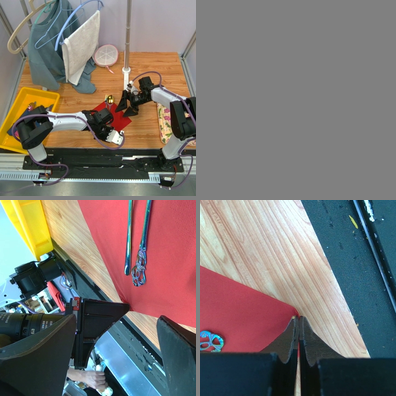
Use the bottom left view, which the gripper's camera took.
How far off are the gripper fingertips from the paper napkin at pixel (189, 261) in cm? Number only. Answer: 8.1
